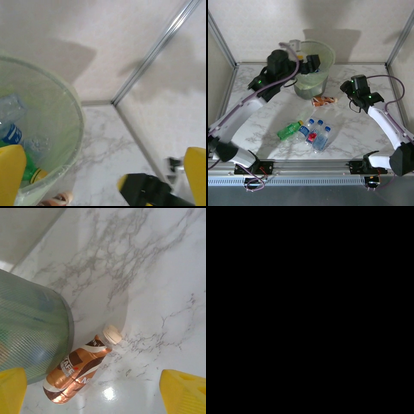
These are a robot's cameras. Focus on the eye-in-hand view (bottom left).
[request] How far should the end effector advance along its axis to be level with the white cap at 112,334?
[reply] Around 16.3 cm.
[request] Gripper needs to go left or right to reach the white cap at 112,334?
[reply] Right.
